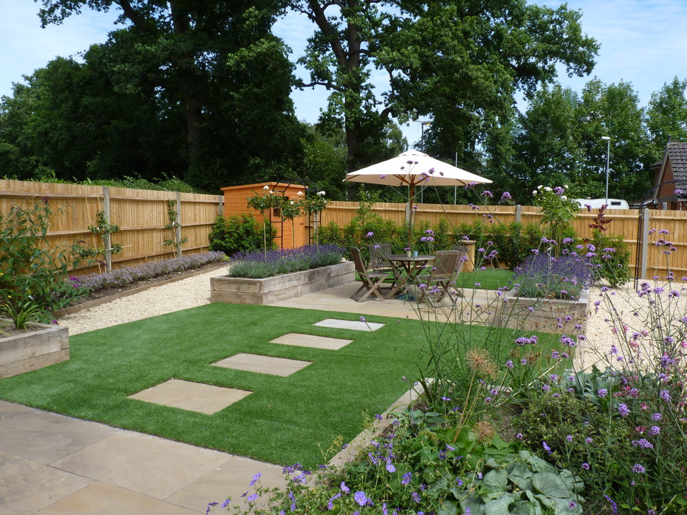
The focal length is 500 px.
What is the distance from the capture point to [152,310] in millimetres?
7648

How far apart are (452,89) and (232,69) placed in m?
7.98

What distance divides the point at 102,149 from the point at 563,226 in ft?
66.1

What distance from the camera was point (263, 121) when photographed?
19.3m

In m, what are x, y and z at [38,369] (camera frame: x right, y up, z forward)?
(-2.82, -1.04, 4.63)

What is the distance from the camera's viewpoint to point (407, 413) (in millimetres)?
2783

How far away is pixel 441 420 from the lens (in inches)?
101

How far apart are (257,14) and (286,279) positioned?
13.5m

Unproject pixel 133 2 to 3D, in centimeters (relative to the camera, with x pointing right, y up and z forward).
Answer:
(-910, 1105, 2173)

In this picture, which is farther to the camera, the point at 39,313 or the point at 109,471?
the point at 39,313

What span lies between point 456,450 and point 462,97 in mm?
18308

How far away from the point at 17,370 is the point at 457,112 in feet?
57.8

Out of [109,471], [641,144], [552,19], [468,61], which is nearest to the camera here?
[109,471]

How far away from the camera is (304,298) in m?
8.53

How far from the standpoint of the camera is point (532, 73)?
76.1ft

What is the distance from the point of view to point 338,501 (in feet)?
6.35

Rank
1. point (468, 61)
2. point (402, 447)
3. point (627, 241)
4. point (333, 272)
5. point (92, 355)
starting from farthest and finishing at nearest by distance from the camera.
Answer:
point (468, 61), point (627, 241), point (333, 272), point (92, 355), point (402, 447)

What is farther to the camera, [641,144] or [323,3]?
[641,144]

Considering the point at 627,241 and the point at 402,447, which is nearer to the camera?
the point at 402,447

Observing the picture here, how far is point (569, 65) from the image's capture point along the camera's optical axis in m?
22.8

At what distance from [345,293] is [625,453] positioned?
7010mm

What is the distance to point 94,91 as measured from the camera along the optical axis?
2241 cm

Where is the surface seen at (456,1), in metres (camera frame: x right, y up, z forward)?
(4.43, 10.02, 19.59)
